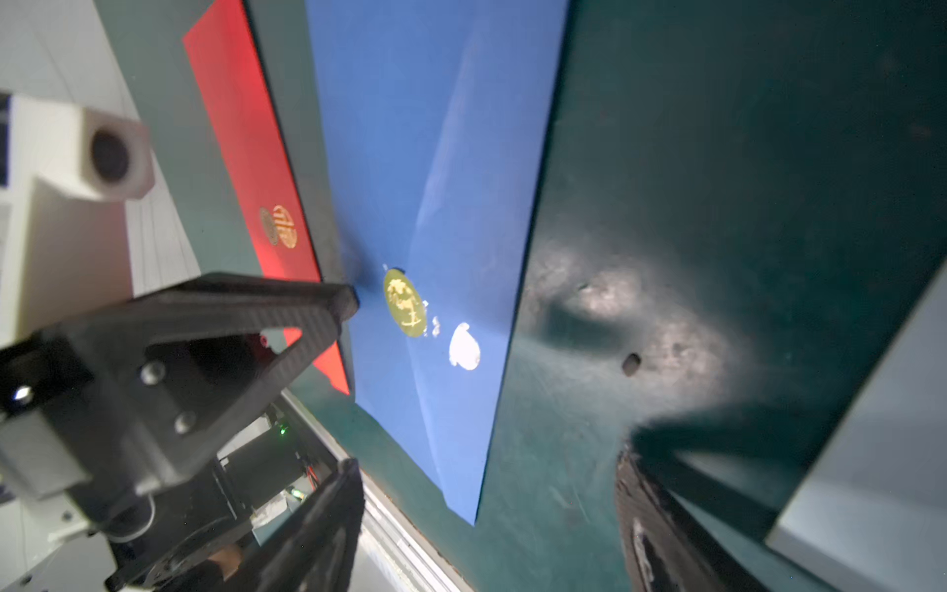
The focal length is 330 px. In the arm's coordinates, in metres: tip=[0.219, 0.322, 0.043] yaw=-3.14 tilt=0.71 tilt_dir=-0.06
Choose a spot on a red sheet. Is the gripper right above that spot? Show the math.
Red sheet: pixel (218, 42)
Spot straight below the gripper: (542, 414)
Offset right in the image ≈ -0.216 m
Offset up in the image ≈ 0.127 m
Image right, in the arm's axes = (cos(yaw), sin(yaw)) = (cos(-3.14), sin(-3.14)) = (-1.000, -0.002)
Image up, in the arm's axes = (-sin(yaw), cos(yaw)) = (0.002, -1.000)
Move = offset right × image right + offset up × image up = -0.216 × (-1.000, -0.002) + 0.127 × (0.002, -1.000) = (0.216, -0.127) m
New position = tip + move = (0.219, 0.322) + (0.216, -0.127) = (0.435, 0.195) m
Length of the move = √(0.216² + (-0.127)²) = 0.251 m
Lined up (within 0.02 m)? 0.251 ≥ 0.02, so no
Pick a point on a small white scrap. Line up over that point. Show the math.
Small white scrap: pixel (465, 348)
Spot straight below the gripper: (542, 414)
Offset right in the image ≈ -0.035 m
Offset up in the image ≈ 0.011 m
Image right, in the arm's axes = (cos(yaw), sin(yaw)) = (cos(-3.14), sin(-3.14)) = (-1.000, -0.002)
Image up, in the arm's axes = (-sin(yaw), cos(yaw)) = (0.002, -1.000)
Move = offset right × image right + offset up × image up = -0.035 × (-1.000, -0.002) + 0.011 × (0.002, -1.000) = (0.035, -0.011) m
New position = tip + move = (0.219, 0.322) + (0.035, -0.011) = (0.254, 0.311) m
Length of the move = √(0.035² + (-0.011)²) = 0.037 m
Already lined up (within 0.02 m)? 0.037 ≥ 0.02, so no
